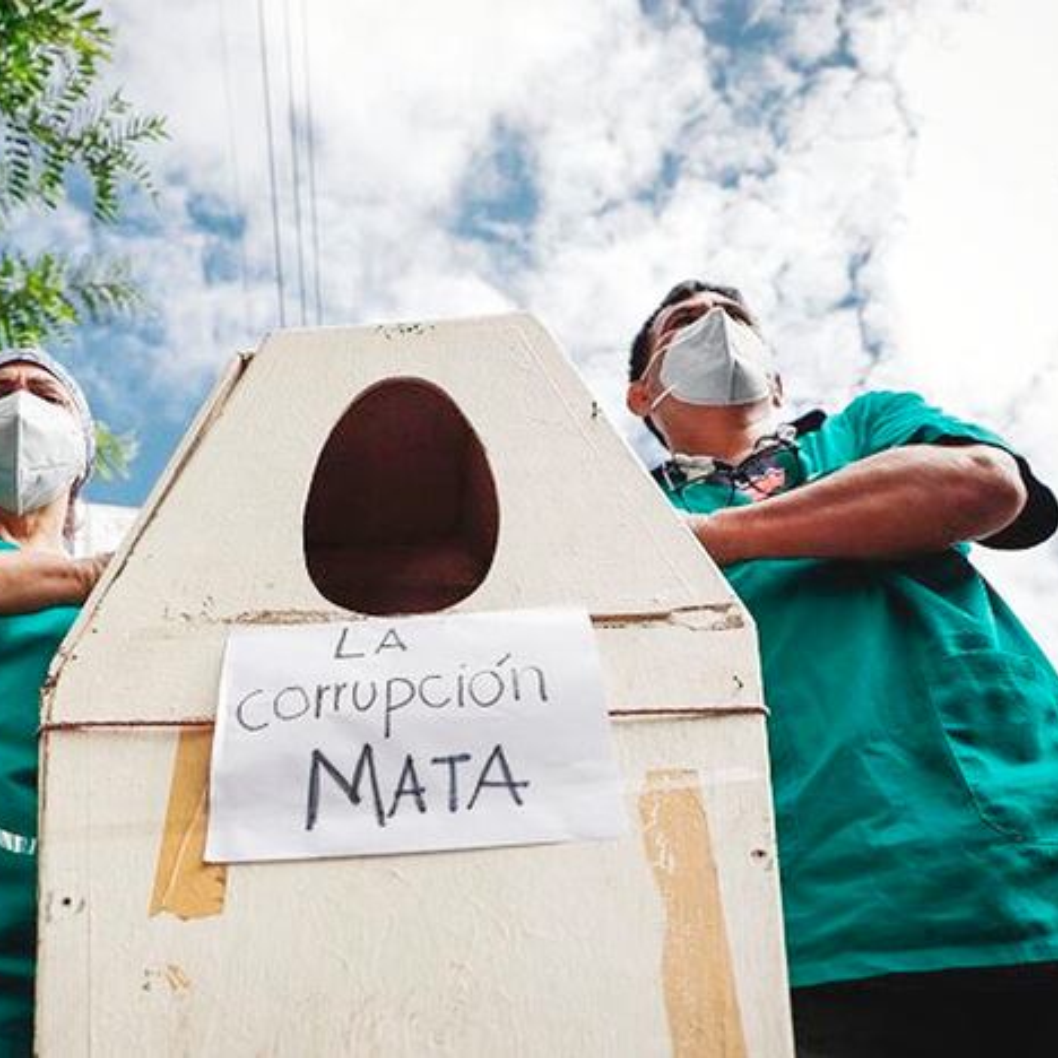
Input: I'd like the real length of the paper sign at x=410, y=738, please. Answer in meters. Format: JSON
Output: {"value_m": 0.29}
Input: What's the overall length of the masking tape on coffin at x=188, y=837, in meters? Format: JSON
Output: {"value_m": 0.14}
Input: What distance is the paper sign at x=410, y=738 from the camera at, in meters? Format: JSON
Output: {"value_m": 1.35}
